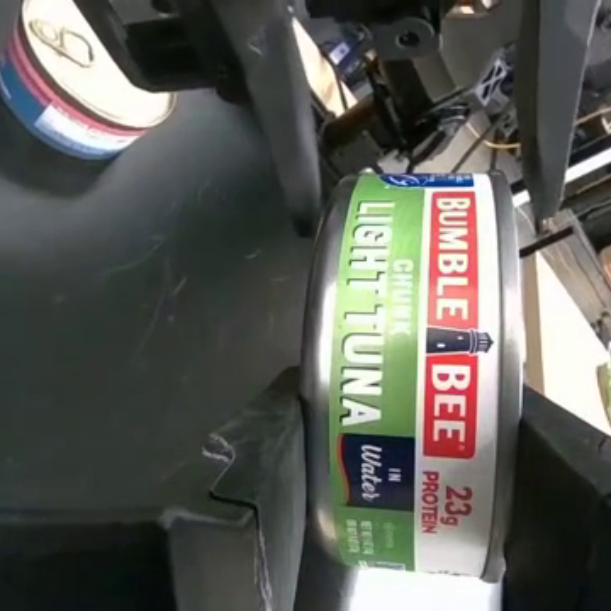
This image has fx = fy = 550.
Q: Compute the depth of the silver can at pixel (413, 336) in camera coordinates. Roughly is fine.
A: about 8 cm
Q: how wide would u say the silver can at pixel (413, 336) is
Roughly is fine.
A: about 3 cm
